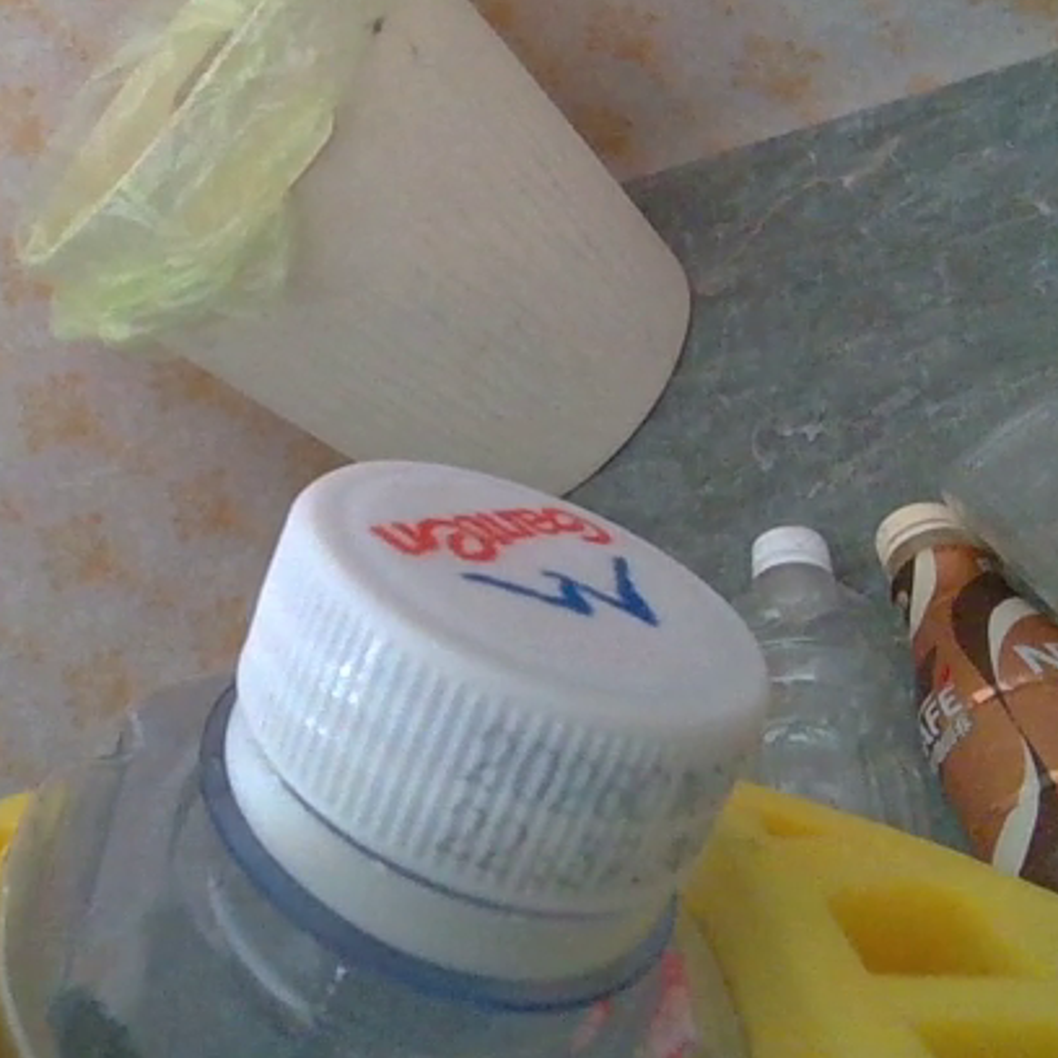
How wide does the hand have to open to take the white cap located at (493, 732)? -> 3.1cm.
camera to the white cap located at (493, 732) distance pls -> 5.4cm.
